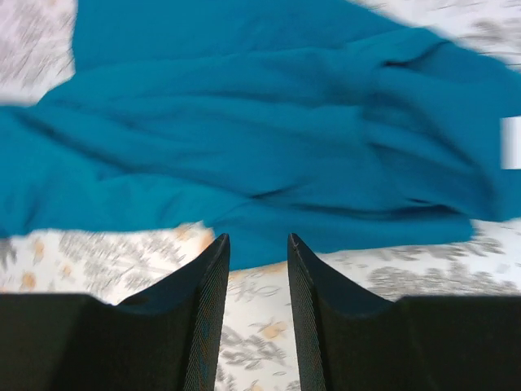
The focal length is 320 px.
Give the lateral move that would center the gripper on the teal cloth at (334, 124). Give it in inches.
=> Right 1.8 inches.
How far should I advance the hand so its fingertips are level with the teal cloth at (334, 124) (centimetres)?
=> 8.2 centimetres.
